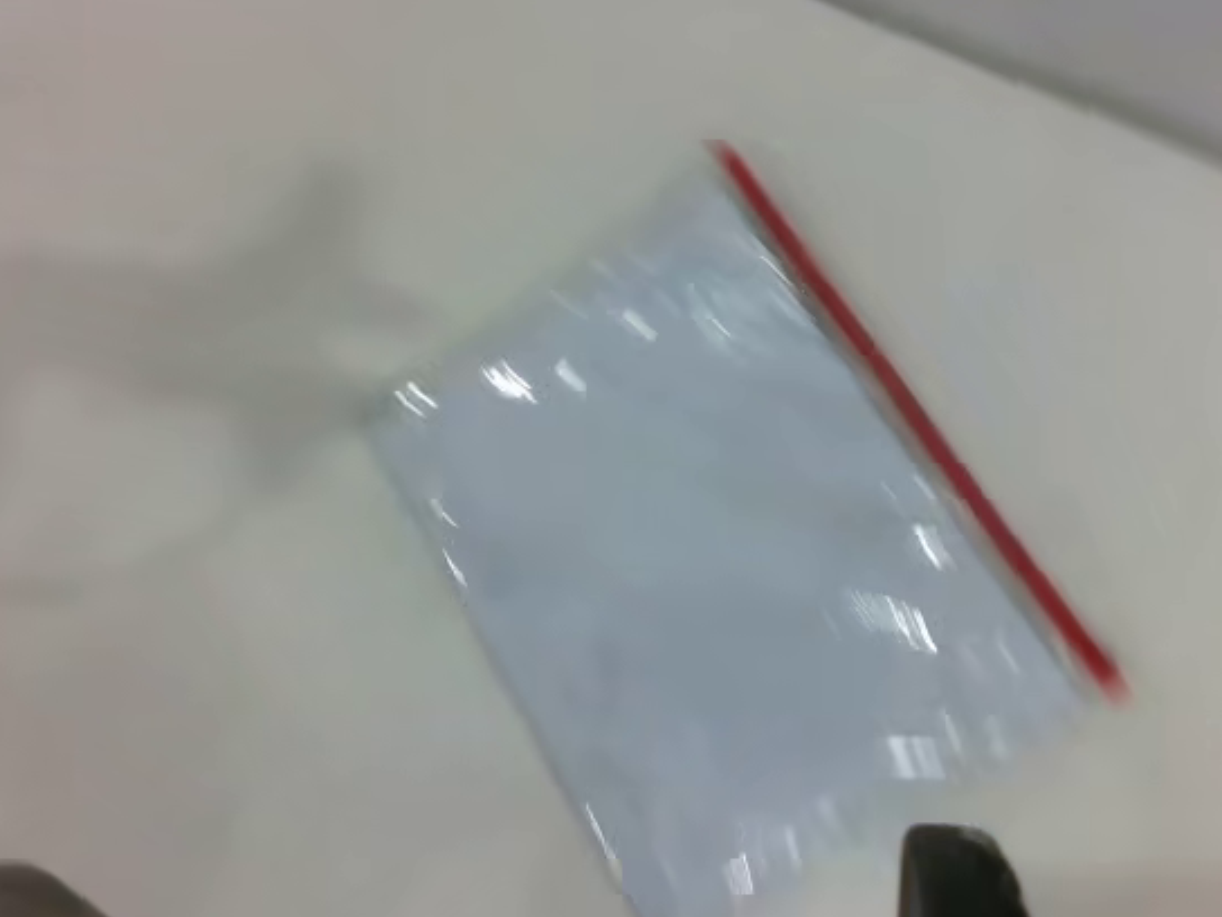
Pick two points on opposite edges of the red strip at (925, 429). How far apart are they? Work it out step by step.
True span: about 33.9 cm
Edge pixels: (714, 144), (1121, 695)
Span in pixels = sqrt((1121 - 714)^2 + (695 - 144)^2) = 685 px
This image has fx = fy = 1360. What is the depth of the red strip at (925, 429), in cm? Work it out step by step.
Distance = focal length * true span / span in pixels = 1360 * 33.9 / 685 = 67.3 cm
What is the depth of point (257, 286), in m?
0.735
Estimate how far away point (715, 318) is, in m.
0.679
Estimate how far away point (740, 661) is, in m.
0.626
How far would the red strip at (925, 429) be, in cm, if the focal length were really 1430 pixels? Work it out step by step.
Distance = focal length * true span / span in pixels = 1430 * 33.9 / 685 = 70.8 cm
